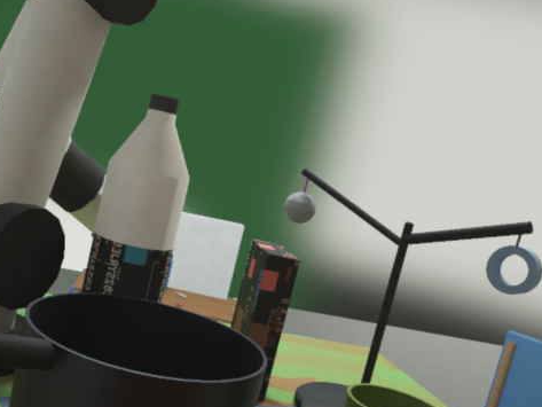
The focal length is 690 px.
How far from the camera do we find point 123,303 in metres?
0.639

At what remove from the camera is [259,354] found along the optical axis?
57.8cm

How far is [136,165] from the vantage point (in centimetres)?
68.8

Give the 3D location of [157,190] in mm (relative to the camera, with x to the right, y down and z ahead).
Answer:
(-115, -13, 691)

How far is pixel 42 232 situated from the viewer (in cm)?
67.8

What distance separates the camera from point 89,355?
0.630 metres

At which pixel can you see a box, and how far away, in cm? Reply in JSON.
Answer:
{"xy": [265, 299], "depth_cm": 77.1}

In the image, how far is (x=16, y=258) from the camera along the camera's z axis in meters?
0.653

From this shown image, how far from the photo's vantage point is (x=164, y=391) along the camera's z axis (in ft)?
1.503

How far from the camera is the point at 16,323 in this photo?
28.51 inches

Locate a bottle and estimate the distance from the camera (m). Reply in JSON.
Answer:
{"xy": [140, 209], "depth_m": 0.689}

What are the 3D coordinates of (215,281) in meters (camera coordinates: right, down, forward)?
(-0.227, 0.322, 2.820)

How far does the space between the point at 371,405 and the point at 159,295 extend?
258mm

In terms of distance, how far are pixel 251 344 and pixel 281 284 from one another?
181mm
